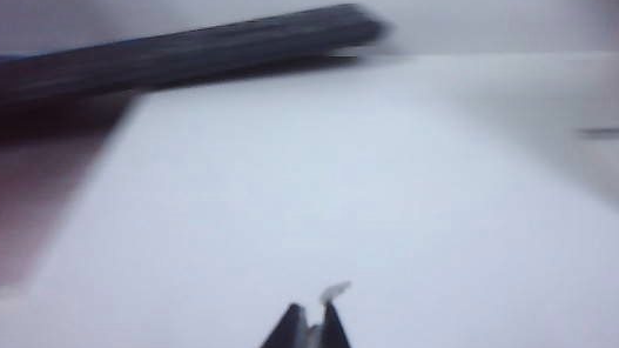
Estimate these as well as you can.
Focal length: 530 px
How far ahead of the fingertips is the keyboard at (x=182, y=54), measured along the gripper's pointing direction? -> 13.7 inches
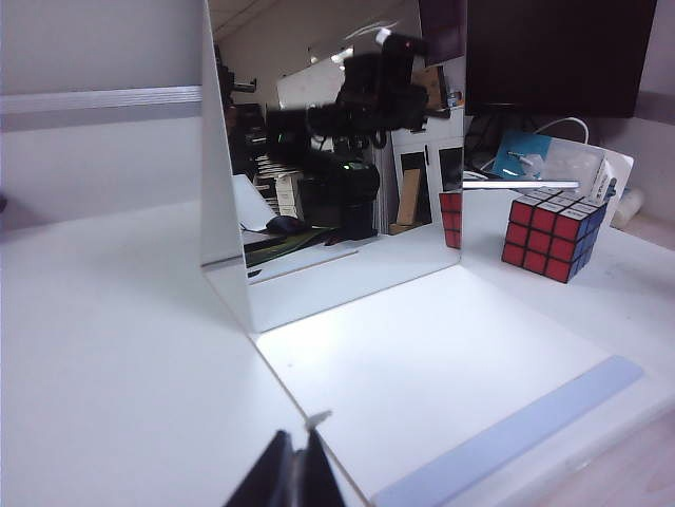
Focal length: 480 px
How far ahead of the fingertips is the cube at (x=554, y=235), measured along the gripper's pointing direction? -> 11.0 inches
